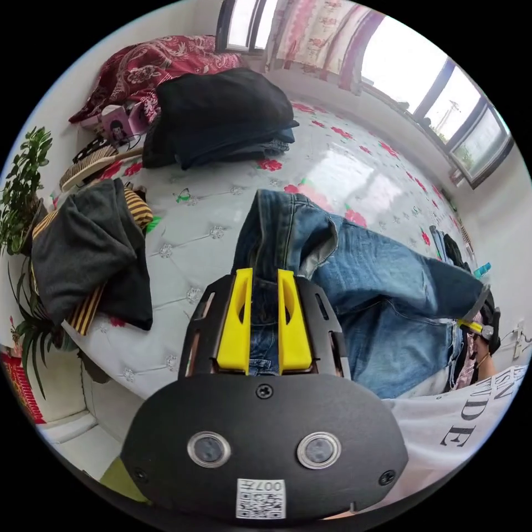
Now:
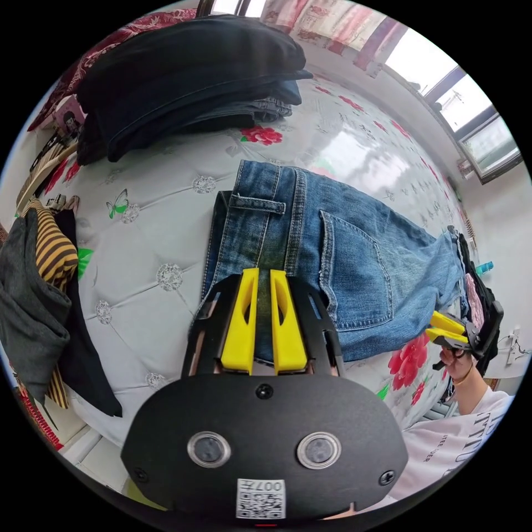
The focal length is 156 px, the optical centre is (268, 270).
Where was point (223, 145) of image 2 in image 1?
[246, 170]
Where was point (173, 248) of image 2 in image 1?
[216, 222]
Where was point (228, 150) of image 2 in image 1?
[249, 174]
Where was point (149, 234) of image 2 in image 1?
[201, 213]
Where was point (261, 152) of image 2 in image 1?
[269, 175]
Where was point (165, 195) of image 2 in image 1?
[212, 195]
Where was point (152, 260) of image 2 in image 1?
[202, 227]
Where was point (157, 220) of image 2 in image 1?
[207, 207]
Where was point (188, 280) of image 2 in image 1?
[223, 238]
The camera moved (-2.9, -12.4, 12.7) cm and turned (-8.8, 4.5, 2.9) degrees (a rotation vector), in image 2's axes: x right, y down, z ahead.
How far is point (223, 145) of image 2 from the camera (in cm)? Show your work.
In image 1: (246, 170)
Lens distortion: too large to triangulate
Depth ≈ 22.1 cm
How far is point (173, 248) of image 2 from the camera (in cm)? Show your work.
In image 1: (216, 222)
Lens distortion: too large to triangulate
Depth ≈ 17.8 cm
